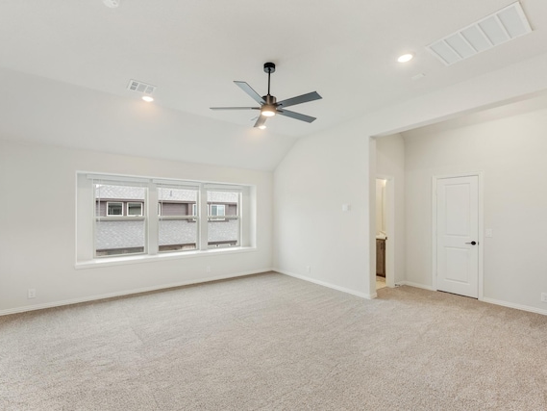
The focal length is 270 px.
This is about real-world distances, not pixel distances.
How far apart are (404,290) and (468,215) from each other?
1.74 m

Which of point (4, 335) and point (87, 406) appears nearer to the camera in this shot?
point (87, 406)

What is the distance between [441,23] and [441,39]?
25 centimetres

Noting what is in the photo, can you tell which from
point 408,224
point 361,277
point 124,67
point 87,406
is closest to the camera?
point 87,406

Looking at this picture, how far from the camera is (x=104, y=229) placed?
16.3 ft

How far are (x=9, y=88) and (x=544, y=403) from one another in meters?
6.20

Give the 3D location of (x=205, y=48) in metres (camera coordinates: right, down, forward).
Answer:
(-0.68, -1.57, 2.76)

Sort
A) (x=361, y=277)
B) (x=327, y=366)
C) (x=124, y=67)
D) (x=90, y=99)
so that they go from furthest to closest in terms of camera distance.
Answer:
(x=361, y=277) > (x=90, y=99) > (x=124, y=67) > (x=327, y=366)

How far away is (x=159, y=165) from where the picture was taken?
5244mm

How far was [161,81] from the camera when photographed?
11.3 ft

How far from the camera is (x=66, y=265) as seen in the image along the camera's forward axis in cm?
436

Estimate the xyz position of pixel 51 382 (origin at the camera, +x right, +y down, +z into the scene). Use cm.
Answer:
(-193, 154, 241)

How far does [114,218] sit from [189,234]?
1480 mm

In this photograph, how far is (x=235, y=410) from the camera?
206 centimetres

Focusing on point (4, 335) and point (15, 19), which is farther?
point (4, 335)

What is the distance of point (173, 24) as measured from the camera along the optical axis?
7.90 feet

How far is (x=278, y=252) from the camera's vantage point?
6.65 metres

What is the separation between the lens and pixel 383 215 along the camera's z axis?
6.36 metres

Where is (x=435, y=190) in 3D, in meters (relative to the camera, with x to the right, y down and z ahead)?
(3.05, -0.29, 5.09)

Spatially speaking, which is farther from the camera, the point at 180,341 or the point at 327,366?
the point at 180,341

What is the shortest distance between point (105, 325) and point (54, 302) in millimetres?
1379

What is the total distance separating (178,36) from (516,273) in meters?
5.50

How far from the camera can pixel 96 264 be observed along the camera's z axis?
15.0 feet
